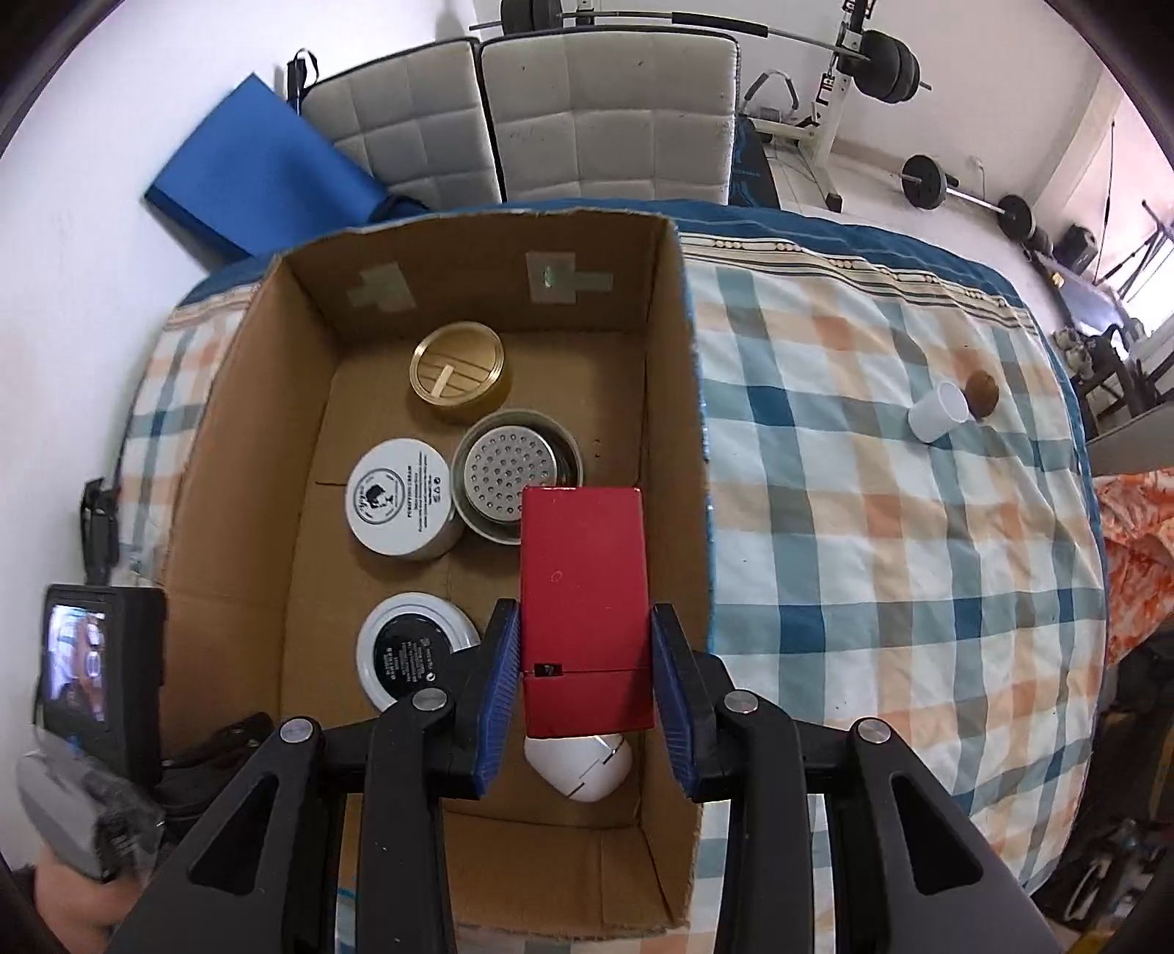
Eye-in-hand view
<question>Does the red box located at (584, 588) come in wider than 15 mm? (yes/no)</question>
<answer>yes</answer>
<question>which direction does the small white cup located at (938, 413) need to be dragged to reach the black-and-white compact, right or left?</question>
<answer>left</answer>
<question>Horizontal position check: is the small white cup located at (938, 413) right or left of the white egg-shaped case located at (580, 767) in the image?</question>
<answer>right</answer>
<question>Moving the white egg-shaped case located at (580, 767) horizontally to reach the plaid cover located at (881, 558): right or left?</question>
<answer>right</answer>
